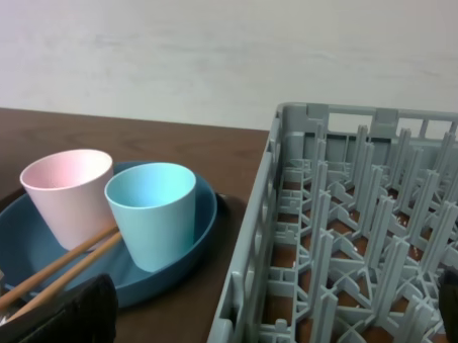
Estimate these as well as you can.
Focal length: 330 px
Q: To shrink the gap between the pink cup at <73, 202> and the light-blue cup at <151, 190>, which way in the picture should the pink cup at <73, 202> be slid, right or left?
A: right
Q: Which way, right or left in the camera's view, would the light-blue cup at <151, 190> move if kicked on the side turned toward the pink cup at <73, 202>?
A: right
